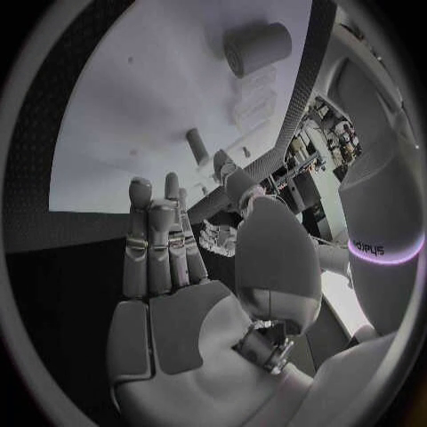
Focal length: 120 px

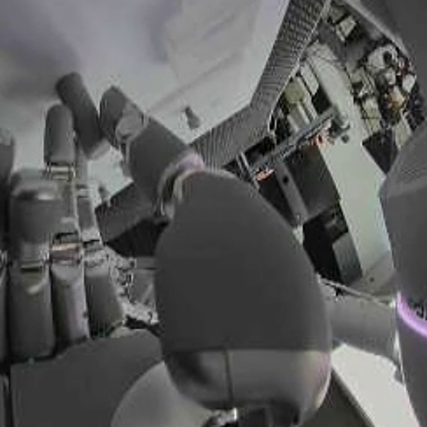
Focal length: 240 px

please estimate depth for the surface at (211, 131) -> About 396 mm.
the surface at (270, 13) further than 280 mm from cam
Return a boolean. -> False
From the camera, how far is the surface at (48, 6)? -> About 66 mm.
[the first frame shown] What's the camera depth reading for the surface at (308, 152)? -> About 1156 mm.
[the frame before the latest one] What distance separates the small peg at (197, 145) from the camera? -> About 127 mm.
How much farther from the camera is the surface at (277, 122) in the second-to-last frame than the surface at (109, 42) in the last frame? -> 109 mm.
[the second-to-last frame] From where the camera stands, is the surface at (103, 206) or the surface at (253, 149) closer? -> The surface at (103, 206).
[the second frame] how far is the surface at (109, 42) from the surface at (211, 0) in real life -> About 69 mm.
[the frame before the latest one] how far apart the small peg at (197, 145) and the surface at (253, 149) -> About 212 mm.
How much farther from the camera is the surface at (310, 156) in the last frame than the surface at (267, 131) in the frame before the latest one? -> 1230 mm.
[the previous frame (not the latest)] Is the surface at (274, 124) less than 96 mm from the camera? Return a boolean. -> False
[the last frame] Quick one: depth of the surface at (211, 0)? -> About 130 mm.
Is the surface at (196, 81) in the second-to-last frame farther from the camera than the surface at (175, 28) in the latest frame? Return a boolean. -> False
